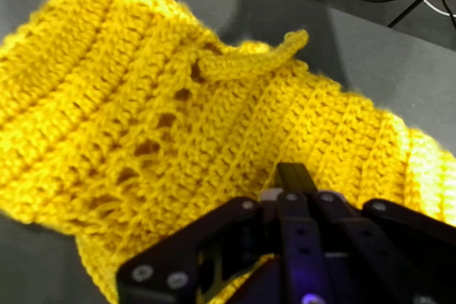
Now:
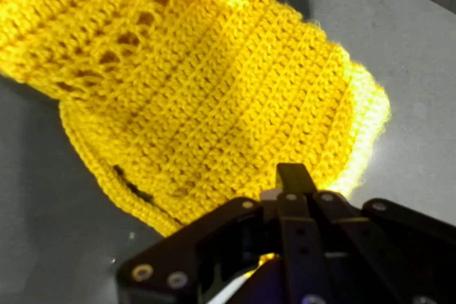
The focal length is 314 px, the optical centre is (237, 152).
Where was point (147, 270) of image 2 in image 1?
on the gripper
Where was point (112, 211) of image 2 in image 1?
out of view
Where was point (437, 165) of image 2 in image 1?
out of view
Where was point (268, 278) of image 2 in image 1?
on the gripper
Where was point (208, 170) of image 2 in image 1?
out of view
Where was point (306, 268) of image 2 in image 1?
on the gripper
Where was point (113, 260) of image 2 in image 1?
out of view
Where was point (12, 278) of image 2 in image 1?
out of view
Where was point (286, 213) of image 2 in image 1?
on the gripper
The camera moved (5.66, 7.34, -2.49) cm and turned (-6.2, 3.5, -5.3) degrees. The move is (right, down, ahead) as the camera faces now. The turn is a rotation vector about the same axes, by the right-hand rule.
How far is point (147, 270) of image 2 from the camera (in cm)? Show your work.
In image 1: it moves with the camera, so can't triangulate
Depth ~ 8.6 cm
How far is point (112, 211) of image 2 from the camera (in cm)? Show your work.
In image 1: out of view, so can't triangulate
Depth ~ 20.5 cm
